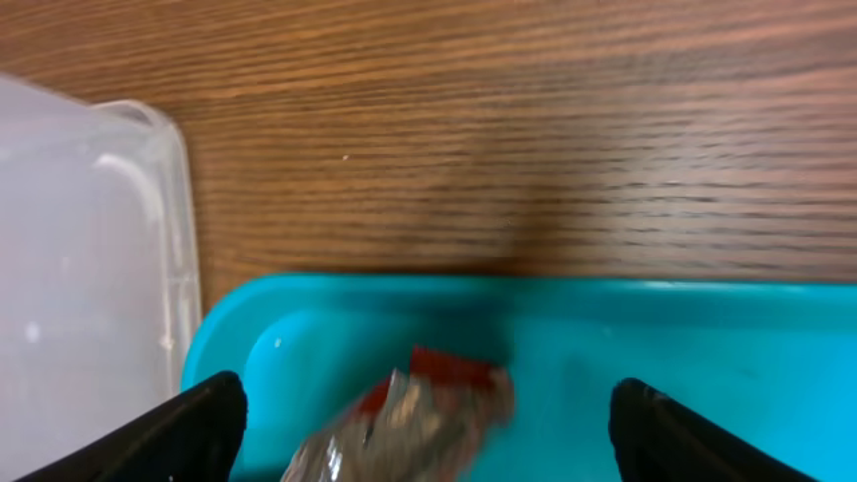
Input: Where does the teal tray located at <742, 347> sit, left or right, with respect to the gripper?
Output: right
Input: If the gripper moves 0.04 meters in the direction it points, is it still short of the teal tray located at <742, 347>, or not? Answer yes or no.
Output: no
